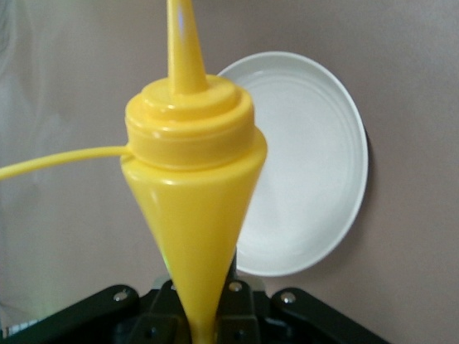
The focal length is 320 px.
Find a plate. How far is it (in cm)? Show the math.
Position in the image: (306, 202)
Edge pixels: (288, 53), (307, 267)
Size in the image = √((307 - 288)² + (267 - 53)²) = 215 px
Physical size ≈ 17.9 cm
Depth = focal length · physical size / size in the image = 320 · 17.9 / 215 = 26.6 cm
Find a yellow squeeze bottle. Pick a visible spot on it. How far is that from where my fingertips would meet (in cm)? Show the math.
Where the fingertips would meet: pixel (216, 263), depth ≈ 16.4 cm
Yellow squeeze bottle: pixel (194, 163), depth ≈ 8.6 cm
Ahead = object depth - fingertip depth = 8.6 - 16.4 = -7.8 cm
Right of the fingertips ≈ -0.1 cm
Down from the fingertips ≈ -5.5 cm
Straight-line distance = √(ahead² + right² + down²) = √((-7.8)² + (-0.1)² + (-5.5)²) = 9.5 cm
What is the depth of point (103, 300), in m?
0.107
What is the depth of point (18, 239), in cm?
63.0
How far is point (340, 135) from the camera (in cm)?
26.3
